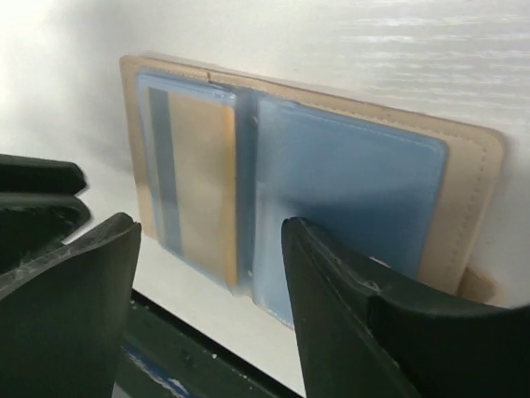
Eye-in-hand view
left or right the small tan bifold card holder seen at (475, 144)	right
